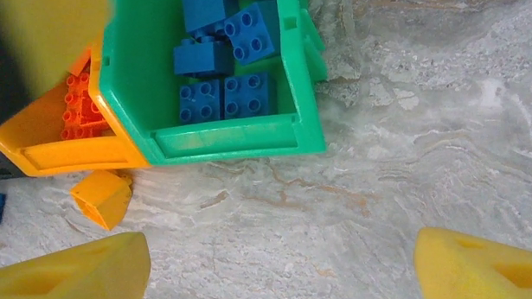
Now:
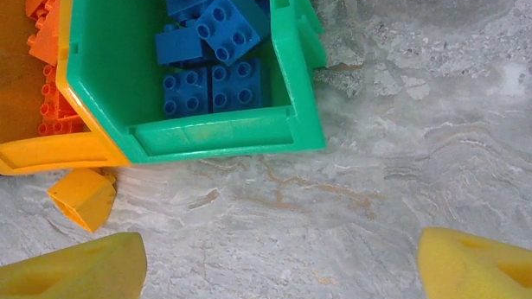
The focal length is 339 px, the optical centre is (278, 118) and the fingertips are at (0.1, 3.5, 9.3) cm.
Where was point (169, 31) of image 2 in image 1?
[186, 45]
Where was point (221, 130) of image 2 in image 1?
[232, 134]
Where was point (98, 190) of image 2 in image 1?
[116, 191]
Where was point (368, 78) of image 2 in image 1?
[364, 90]
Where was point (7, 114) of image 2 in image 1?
[33, 120]
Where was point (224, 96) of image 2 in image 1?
[235, 104]
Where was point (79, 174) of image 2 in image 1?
[98, 175]
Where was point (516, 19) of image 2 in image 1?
[493, 40]
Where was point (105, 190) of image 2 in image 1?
[122, 191]
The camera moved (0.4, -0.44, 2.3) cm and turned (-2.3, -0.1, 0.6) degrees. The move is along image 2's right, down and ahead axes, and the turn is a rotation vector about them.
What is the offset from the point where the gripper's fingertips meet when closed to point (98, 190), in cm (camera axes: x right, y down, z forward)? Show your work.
Match in image 1: (116, 191)
Lens distortion: small
Without the rotation = (116, 191) rotated by (2.3, 0.1, -0.6) degrees = (119, 178)
Disparity in x = 119 - 98 = 21 px
Pixels from centre = 119 - 278 = -159 px
Depth = (focal length · move right - pixels from centre · move ahead) / disparity = (339 · 0.4 - (-159) · 2.3) / 21 = (135.6 - (-365.7)) / 21 = 501.3 / 21 = 23.9 cm
Right of the camera = (x - centre x) · depth / focal length = (98 - 278) · 23.9 / 339 = -12.7 cm
Down from the camera = (y - centre y) · depth / focal length = (190 - 118) · 23.9 / 339 = 5.1 cm
Offset = (right, down, depth) - fingertips = (-12.7, 5.1, 23.9) - (0.1, 3.5, 9.3) = (-12.8, 1.6, 14.6) cm
Between the fingers? no
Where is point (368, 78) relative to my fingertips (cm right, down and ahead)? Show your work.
Match in image 1: (364, 90)
Lens distortion: small
Without the rotation = (364, 90) rotated by (2.3, 0.1, -0.6) degrees = (365, 75)
Disparity in x = 365 - 368 = -3 px, too small to triangulate
Depth ≈ 19.8 cm
Right of the camera = (x - centre x) · depth / focal length = (368 - 278) · 19.8 / 339 = 5.3 cm
Down from the camera = (y - centre y) · depth / focal length = (78 - 118) · 19.8 / 339 = -2.3 cm
Offset = (right, down, depth) - fingertips = (5.3, -2.3, 19.8) - (0.1, 3.5, 9.3) = (5.2, -5.8, 10.5) cm
Between the fingers? no
